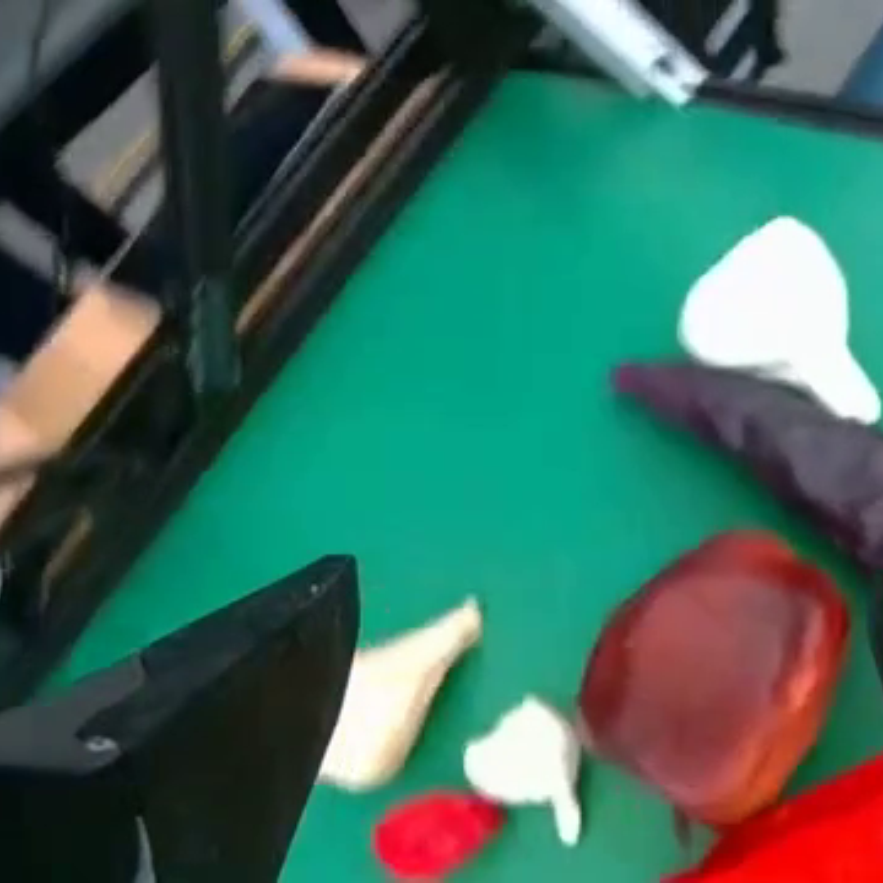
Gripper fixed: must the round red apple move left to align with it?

yes

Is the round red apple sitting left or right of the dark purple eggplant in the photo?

left

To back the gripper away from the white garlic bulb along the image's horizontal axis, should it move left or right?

left

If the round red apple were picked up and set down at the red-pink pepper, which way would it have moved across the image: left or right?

right

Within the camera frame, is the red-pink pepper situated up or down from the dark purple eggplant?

down

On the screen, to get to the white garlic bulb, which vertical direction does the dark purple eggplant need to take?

up

